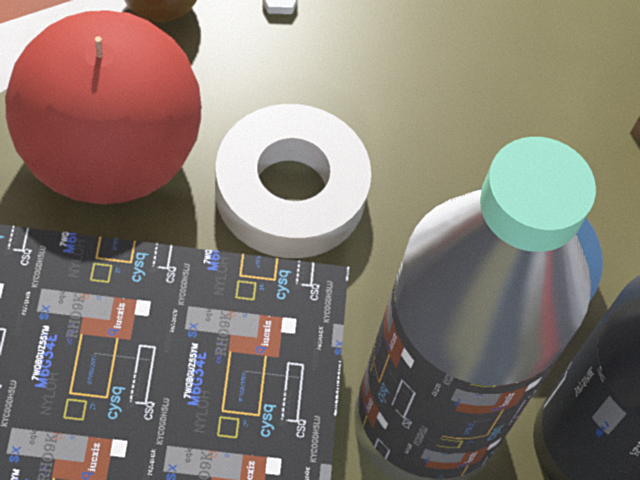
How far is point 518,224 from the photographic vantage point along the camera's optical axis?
35.0cm

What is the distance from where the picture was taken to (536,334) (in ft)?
1.269

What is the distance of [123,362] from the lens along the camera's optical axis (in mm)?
487

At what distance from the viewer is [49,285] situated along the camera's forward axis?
0.499 meters

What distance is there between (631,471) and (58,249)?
23.6 centimetres

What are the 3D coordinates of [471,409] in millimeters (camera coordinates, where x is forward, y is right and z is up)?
(428, 51, -57)

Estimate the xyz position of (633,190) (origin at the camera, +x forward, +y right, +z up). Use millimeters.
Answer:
(584, 143, 23)

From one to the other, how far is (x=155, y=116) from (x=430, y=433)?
16.5 centimetres

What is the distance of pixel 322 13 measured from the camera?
61.4 cm

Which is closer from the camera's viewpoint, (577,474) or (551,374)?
(577,474)

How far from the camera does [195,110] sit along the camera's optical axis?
1.719 ft

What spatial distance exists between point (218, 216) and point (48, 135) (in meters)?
0.090

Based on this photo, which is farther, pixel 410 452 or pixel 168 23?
pixel 168 23

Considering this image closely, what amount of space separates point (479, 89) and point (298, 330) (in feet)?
0.557

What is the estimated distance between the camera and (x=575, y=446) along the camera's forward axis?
1.575 feet

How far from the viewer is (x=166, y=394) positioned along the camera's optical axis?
1.582ft

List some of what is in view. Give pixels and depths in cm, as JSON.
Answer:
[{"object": "bottle", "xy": [478, 315], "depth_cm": 38.2}]

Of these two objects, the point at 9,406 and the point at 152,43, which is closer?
the point at 9,406
